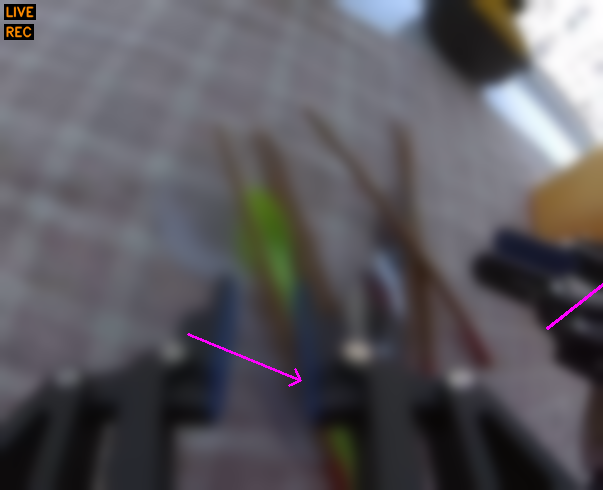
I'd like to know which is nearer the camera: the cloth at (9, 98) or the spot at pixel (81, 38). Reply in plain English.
For the cloth at (9, 98) versus the spot at pixel (81, 38), closer to the camera is the cloth at (9, 98).
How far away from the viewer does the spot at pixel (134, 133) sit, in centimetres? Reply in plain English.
The spot at pixel (134, 133) has a depth from the camera of 14.9 cm.
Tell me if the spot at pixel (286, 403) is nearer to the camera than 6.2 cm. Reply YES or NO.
NO
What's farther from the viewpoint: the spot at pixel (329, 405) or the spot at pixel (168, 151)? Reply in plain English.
Of the two, the spot at pixel (329, 405) and the spot at pixel (168, 151), the farther is the spot at pixel (168, 151).
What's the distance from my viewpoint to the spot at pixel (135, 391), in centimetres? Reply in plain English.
The spot at pixel (135, 391) lies at roughly 6.5 cm from the camera.
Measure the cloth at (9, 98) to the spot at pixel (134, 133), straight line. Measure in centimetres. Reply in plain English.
The real-world distance between the cloth at (9, 98) and the spot at pixel (134, 133) is approximately 7.7 cm.
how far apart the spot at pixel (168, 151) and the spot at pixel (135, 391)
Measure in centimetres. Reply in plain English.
As the crow flies, the spot at pixel (168, 151) to the spot at pixel (135, 391) is 12.4 cm.
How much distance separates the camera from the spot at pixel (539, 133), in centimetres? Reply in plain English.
The estimated depth of the spot at pixel (539, 133) from the camera is 44.5 cm.
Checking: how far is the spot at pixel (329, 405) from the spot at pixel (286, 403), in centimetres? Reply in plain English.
The spot at pixel (329, 405) and the spot at pixel (286, 403) are 9.0 cm apart.
